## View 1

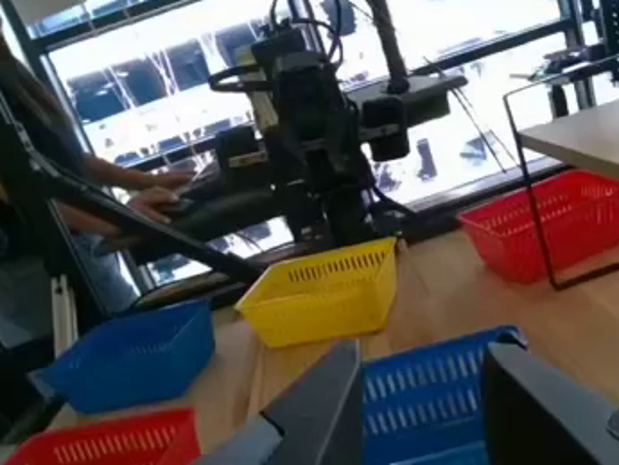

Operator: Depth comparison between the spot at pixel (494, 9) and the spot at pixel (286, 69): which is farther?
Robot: Farther: the spot at pixel (494, 9)
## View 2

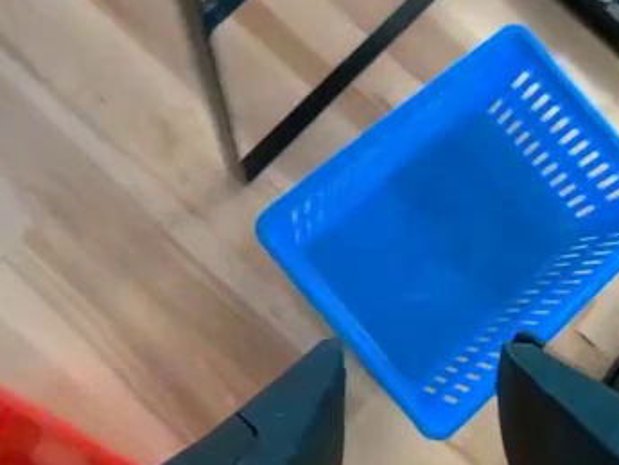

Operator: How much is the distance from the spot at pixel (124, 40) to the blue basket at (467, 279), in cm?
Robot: Approximately 21.3 cm.
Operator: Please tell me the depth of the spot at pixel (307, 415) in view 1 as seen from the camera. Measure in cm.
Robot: 7.2 cm, roughly.
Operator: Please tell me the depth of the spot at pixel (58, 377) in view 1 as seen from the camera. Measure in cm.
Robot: It's roughly 60.1 cm from the lens.
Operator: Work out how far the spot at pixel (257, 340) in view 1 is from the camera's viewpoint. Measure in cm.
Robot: Roughly 63.8 cm.
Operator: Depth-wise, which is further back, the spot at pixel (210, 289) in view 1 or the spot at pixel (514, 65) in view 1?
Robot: That would be the spot at pixel (514, 65) in view 1.
